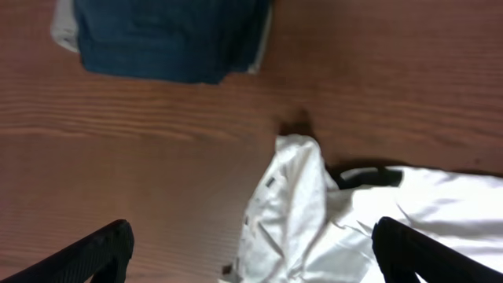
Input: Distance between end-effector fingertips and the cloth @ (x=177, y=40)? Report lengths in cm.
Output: Roughly 26.6 cm.
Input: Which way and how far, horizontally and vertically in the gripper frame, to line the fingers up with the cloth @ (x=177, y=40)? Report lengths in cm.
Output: Left: 8.8 cm, then up: 4.8 cm.
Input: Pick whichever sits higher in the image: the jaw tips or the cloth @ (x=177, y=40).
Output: The cloth @ (x=177, y=40).
